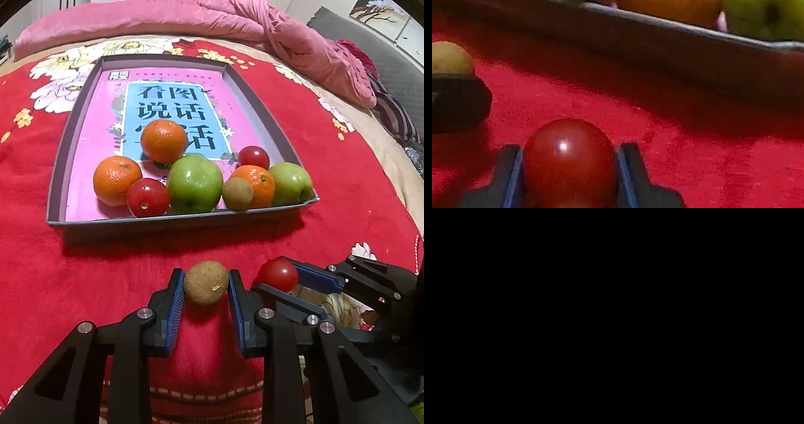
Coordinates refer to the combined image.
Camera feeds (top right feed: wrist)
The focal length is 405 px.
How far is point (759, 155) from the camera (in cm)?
12.3
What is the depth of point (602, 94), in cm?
15.4
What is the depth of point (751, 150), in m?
0.125
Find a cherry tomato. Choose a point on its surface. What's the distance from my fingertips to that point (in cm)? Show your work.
Where the fingertips would meet: at (576, 163), depth ≈ 12.9 cm
Cherry tomato: at (570, 174), depth ≈ 10.2 cm
Ahead = object depth - fingertip depth = 10.2 - 12.9 = -2.7 cm
Right of the fingertips ≈ -0.2 cm
Down from the fingertips ≈ -0.5 cm
Total distance = √(ahead² + right² + down²) = √((-2.7)² + (-0.2)² + (-0.5)²) = 2.8 cm
